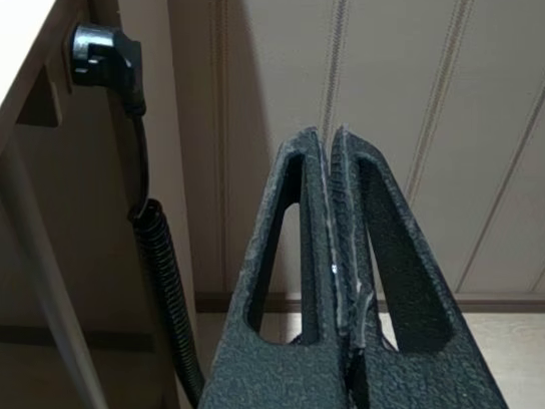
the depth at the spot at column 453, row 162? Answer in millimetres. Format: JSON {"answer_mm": 875}
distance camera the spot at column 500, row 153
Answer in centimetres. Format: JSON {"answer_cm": 86.1}
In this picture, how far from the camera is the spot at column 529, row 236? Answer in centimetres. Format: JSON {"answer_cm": 101.3}
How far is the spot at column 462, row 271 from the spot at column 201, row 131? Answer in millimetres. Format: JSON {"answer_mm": 527}
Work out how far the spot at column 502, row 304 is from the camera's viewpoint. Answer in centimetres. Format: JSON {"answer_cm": 114.6}
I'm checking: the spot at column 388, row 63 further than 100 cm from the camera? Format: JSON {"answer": false}
